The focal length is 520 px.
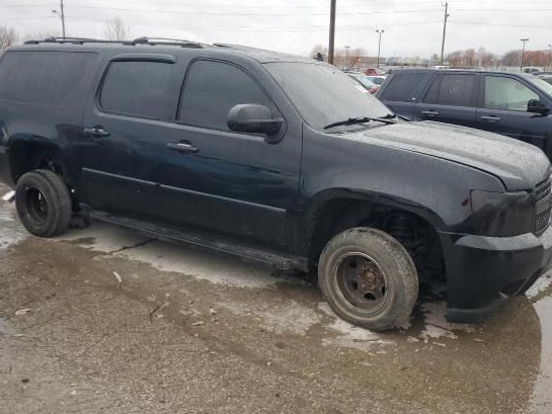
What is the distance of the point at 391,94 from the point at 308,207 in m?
5.31

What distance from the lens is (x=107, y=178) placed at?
445 centimetres

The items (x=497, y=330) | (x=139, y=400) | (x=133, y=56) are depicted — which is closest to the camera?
(x=139, y=400)

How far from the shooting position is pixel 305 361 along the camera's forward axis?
3083mm

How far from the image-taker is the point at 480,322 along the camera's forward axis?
364 centimetres

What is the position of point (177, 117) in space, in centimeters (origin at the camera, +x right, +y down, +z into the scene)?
(-76, -69, 404)

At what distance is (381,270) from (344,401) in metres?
0.94

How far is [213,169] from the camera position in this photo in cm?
384

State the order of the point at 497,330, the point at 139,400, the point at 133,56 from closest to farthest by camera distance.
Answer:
the point at 139,400
the point at 497,330
the point at 133,56

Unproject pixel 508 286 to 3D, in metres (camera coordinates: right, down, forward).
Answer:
(1.41, 0.48, 3.14)

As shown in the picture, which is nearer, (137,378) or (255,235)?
(137,378)

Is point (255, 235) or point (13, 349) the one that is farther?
point (255, 235)

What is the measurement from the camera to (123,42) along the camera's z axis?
474cm

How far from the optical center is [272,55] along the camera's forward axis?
4.21 m

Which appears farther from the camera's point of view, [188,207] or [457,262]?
[188,207]

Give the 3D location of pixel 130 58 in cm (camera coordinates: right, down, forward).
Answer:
(-124, -126, 440)

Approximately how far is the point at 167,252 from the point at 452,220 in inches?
107

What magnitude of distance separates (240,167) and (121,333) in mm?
1375

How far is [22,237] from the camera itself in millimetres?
5195

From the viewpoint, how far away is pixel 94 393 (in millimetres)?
2732

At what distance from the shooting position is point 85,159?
4544mm

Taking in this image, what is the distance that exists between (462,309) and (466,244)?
1.43ft

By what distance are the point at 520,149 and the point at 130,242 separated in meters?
3.54
